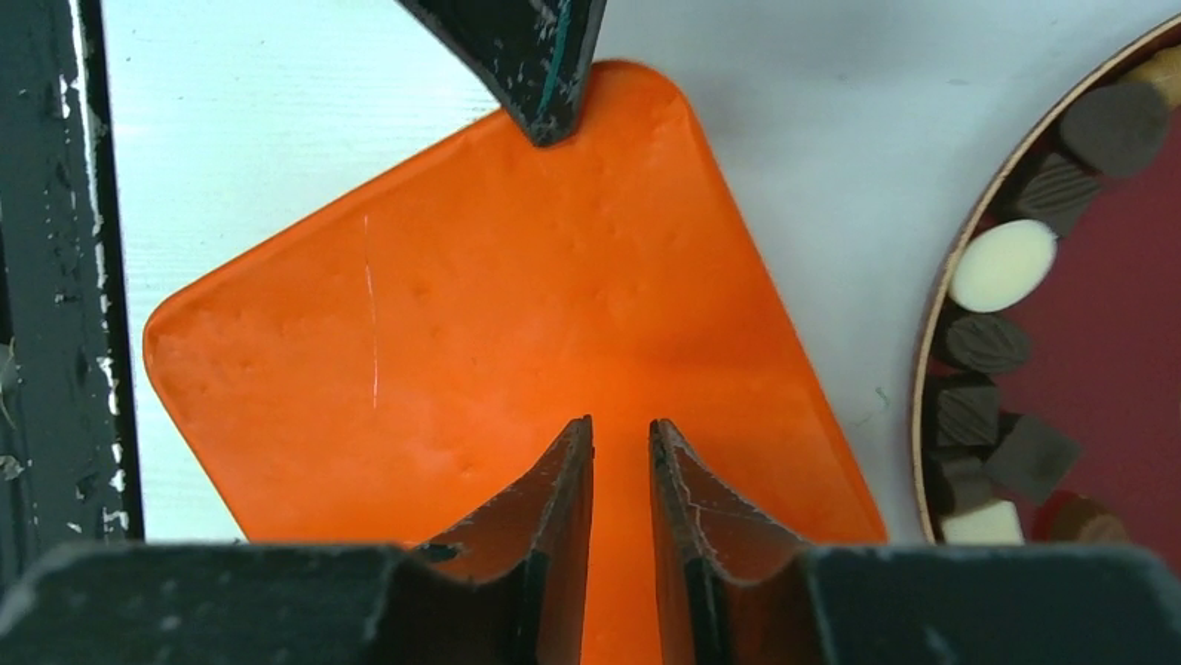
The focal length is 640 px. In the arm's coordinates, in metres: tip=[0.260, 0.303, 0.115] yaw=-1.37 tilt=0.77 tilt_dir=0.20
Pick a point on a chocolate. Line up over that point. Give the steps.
Chocolate: pixel (1116, 122)
Going straight down, the gripper lands at: (620, 400)
Error right in the image: about 0.170 m
Error up in the image: about 0.090 m
Image right, in the arm's axes = (cos(yaw), sin(yaw)) = (cos(-1.37), sin(-1.37)) = (0.199, -0.980)
Image up, in the arm's axes = (-sin(yaw), cos(yaw)) = (0.980, 0.199)
Move = error right * image right + error up * image up = 0.170 * (0.199, -0.980) + 0.090 * (0.980, 0.199) = (0.122, -0.149) m
Goal = tip + move = (0.260, 0.303) + (0.122, -0.149) = (0.382, 0.154) m
Distance to move = sqrt(0.122^2 + (-0.149)^2) = 0.193 m
Already lined up (within 0.02 m)? 0.193 >= 0.02, so no
